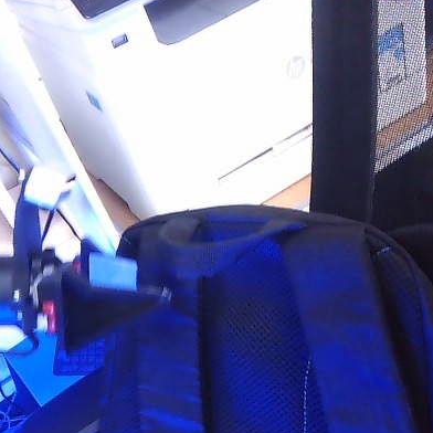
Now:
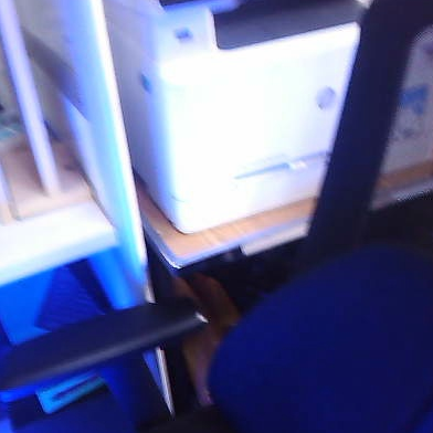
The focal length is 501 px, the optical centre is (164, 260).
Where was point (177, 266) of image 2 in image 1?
hidden
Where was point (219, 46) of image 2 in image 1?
[162, 42]
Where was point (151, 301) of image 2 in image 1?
hidden
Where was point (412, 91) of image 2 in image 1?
[386, 37]
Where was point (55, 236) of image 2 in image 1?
hidden
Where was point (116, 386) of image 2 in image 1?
hidden
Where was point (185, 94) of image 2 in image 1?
[139, 104]
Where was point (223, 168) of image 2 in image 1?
[203, 170]
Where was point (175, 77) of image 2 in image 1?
[123, 90]
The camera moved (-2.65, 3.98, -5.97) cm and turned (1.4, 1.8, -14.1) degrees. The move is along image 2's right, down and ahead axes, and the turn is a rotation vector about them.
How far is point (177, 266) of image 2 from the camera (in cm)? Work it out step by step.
In image 1: hidden, so can't triangulate
Estimated depth: about 63.5 cm
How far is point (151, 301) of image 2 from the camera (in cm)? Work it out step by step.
In image 1: hidden, so can't triangulate
Estimated depth: about 67.3 cm
